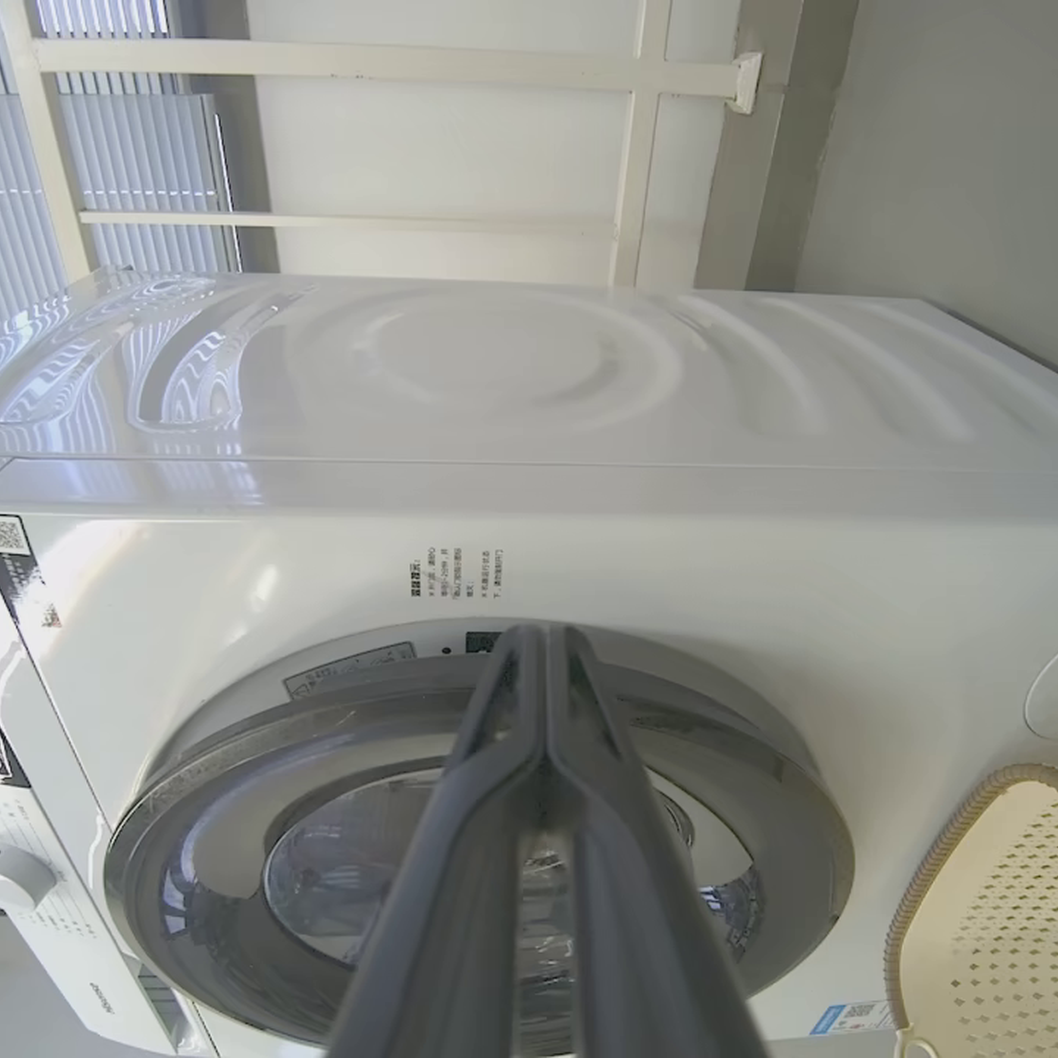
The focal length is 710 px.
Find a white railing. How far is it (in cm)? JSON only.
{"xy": [43, 56], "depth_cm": 81.3}
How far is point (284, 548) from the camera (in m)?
0.337
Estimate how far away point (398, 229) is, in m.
1.018
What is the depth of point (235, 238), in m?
1.014
